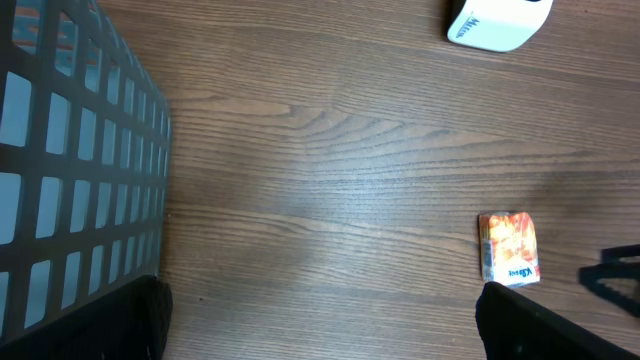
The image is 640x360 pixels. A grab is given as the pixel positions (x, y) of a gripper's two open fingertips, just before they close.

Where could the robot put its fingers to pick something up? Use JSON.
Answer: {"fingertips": [[490, 209], [496, 284]]}

